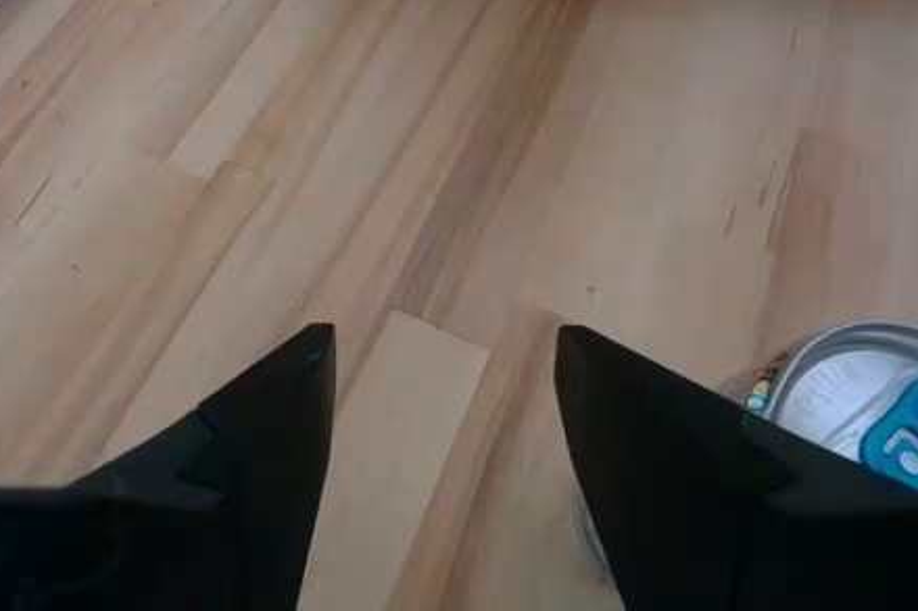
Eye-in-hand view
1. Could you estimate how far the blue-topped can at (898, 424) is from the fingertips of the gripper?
Approx. 7.8 centimetres
